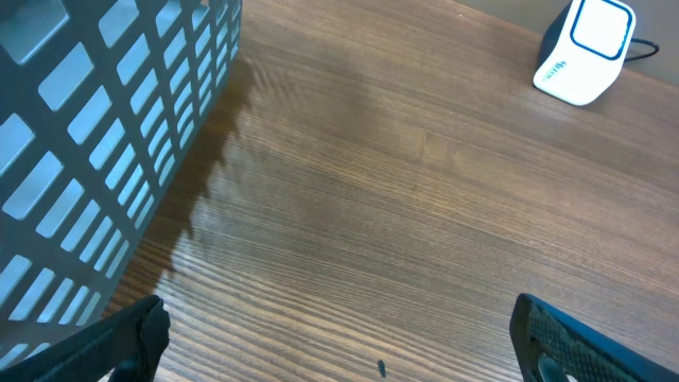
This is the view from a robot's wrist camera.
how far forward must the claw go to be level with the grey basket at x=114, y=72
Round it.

roughly 9 cm

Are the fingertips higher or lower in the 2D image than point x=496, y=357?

higher

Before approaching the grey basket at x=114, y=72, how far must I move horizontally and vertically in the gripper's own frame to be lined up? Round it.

left: 10 cm; up: 5 cm

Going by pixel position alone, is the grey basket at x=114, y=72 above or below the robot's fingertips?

above

